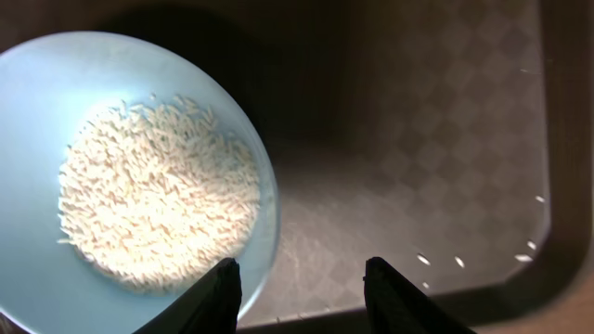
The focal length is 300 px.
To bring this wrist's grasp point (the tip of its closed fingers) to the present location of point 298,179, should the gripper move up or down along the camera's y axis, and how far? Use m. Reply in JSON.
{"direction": "up", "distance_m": 0.028}

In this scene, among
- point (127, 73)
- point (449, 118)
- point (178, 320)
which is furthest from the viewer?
point (449, 118)

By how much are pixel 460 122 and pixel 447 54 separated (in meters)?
0.03

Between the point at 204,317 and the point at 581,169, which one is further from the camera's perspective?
the point at 581,169

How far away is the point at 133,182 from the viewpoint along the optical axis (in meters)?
0.14

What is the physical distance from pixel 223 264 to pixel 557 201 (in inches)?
6.35

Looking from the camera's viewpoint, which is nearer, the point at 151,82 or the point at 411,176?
the point at 151,82

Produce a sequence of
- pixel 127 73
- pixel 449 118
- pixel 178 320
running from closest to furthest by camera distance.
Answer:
pixel 178 320 → pixel 127 73 → pixel 449 118

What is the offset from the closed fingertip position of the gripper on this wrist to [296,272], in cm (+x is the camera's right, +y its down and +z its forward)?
(-0.1, 2.1, 6.3)

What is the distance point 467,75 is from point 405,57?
0.03 metres

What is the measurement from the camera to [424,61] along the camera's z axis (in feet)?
0.45

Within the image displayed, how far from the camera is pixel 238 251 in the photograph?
14.2cm

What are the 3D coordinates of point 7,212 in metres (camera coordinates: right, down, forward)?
(-0.117, 0.018, 0.120)

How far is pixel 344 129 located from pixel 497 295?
118 mm

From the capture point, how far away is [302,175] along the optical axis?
14.9cm

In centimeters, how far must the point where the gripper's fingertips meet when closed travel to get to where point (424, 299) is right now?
4.1

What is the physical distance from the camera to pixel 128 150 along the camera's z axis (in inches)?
5.40

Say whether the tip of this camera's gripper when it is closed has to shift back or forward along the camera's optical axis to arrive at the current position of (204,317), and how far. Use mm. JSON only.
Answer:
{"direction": "back", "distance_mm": 31}

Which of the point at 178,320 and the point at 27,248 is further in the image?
the point at 27,248

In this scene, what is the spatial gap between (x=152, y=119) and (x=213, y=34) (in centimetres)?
4.7

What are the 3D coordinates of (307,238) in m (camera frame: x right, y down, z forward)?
(0.004, 0.037, 0.155)

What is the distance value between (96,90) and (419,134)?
0.15 meters

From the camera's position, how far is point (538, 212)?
0.15m

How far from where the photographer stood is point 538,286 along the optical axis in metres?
0.15

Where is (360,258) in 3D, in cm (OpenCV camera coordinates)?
(3.2, 4.7, 15.7)

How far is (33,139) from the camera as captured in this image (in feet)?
0.41

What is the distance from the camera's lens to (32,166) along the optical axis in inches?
4.97
